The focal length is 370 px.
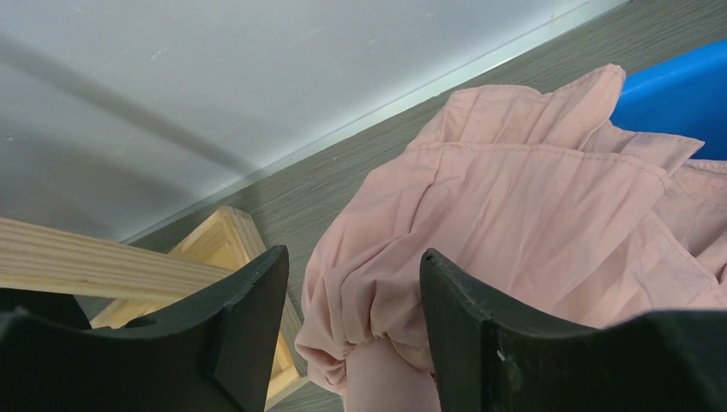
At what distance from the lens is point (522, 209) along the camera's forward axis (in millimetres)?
193

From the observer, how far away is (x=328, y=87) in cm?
43.4

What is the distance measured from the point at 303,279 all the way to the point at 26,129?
0.333 metres

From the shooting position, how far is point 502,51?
435 millimetres

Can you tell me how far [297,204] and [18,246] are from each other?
11.59 inches

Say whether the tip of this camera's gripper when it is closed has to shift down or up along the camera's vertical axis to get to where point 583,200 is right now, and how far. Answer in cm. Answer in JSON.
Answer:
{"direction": "up", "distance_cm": 2.3}

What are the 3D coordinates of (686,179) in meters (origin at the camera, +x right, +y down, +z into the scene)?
(0.227, -0.021, 0.254)

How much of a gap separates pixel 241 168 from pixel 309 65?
0.204m

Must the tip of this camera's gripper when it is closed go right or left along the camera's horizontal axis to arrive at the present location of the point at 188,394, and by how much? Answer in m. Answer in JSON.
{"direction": "left", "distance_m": 0.027}

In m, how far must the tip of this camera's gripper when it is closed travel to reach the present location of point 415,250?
0.043

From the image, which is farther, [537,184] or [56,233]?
[56,233]

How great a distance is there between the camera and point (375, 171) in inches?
10.71

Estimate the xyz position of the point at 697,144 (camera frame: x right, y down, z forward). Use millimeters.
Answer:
(208, -41, 226)

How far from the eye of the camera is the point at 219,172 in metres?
0.531

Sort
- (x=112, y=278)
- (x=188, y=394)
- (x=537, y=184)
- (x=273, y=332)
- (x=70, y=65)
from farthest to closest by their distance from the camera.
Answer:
(x=70, y=65) → (x=112, y=278) → (x=537, y=184) → (x=273, y=332) → (x=188, y=394)

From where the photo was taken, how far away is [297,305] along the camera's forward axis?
45.5 centimetres

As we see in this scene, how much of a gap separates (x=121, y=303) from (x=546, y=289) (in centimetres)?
58.2

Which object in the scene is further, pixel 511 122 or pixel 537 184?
pixel 511 122

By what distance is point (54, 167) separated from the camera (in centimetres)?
43.9

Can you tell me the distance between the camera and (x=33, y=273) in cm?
24.1

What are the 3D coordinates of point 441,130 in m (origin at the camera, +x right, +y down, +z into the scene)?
(0.062, -0.059, 0.277)

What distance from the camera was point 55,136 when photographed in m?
0.396

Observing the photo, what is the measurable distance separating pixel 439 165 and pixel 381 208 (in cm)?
5.3

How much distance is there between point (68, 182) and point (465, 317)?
554 mm

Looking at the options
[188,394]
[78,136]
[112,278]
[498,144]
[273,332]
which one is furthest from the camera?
[78,136]

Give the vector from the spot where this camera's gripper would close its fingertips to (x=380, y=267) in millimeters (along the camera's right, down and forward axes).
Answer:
(12, 6, 10)

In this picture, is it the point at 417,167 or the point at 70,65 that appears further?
the point at 70,65
